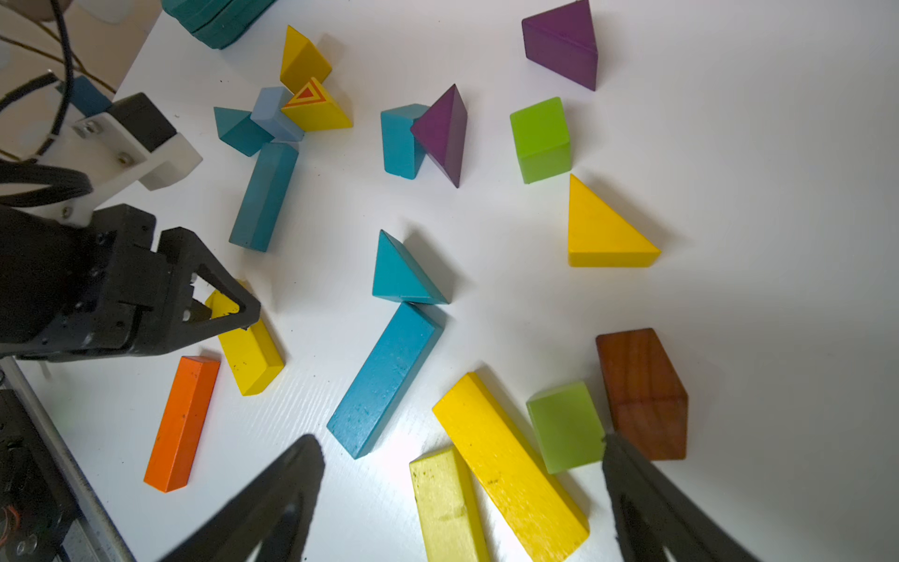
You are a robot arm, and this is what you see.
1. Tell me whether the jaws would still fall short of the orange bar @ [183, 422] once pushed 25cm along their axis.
No
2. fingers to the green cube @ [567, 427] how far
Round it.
roughly 3in
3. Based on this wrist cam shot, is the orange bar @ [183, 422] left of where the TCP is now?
Yes
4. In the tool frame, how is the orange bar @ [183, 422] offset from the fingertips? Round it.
Left 8in, down 5in, forward 4in
